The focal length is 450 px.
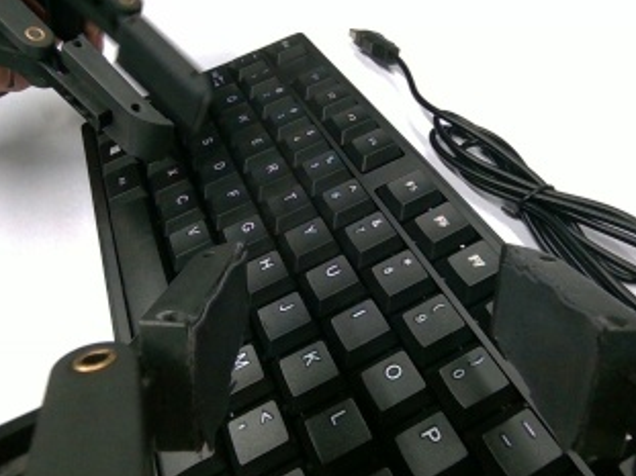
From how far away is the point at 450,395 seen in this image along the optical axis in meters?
0.115

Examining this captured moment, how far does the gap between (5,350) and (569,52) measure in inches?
11.59

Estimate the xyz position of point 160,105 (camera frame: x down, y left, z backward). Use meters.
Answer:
(-0.052, 0.061, -0.173)

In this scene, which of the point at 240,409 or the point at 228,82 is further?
the point at 228,82

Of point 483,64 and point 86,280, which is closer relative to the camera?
point 86,280

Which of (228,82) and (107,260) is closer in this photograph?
(107,260)

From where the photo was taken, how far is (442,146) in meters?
0.199

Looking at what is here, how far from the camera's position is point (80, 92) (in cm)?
14.8

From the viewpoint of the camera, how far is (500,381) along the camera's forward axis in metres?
0.114

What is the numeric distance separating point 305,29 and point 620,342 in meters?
0.272

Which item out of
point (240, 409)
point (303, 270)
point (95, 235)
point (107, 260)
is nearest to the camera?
point (240, 409)

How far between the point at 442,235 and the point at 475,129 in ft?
0.220

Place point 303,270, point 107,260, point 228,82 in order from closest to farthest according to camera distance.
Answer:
point 303,270
point 107,260
point 228,82

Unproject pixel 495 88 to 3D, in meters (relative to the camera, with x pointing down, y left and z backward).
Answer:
(-0.075, -0.089, -0.220)

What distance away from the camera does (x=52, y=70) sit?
0.146 meters

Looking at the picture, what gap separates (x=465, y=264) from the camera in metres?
0.136

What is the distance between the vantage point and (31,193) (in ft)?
0.746

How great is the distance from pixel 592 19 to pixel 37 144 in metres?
0.319

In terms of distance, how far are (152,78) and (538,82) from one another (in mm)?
180

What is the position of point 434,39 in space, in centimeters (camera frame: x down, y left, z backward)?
(-11.5, -6.8, -25.5)

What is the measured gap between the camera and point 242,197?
173 millimetres

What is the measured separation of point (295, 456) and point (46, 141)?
0.231 m

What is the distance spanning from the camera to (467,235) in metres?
0.145
